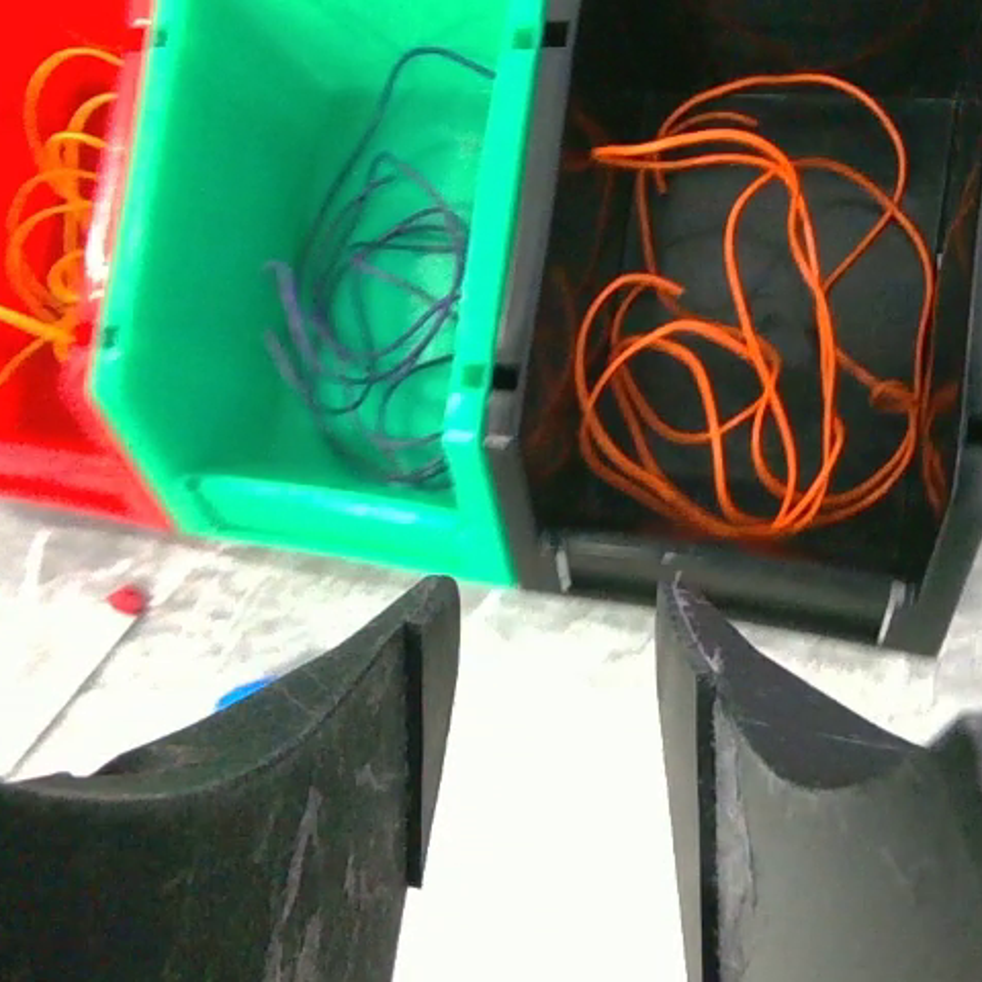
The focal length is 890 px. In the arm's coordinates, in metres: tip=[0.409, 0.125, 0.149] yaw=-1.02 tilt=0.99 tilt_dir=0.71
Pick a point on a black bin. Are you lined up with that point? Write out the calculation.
Black bin: at (860, 577)
Spot straight below the gripper: (682, 587)
Error right in the picture ~ 0.054 m
Error up in the picture ~ 0.003 m
Picture right, in the arm's axes = (cos(yaw), sin(yaw)) = (cos(-1.02), sin(-1.02)) = (0.523, -0.852)
Picture up, in the arm's axes = (-sin(yaw), cos(yaw)) = (0.852, 0.523)
Move = error right * picture right + error up * picture up = 0.054 * (0.523, -0.852) + 0.003 * (0.852, 0.523) = (0.031, -0.044) m
New position = tip + move = (0.409, 0.125) + (0.031, -0.044) = (0.440, 0.081) m
Distance to move = sqrt(0.031**2 + (-0.044)**2) = 0.054 m
Lined up (within 0.02 m)? 0.054 >= 0.02, so no
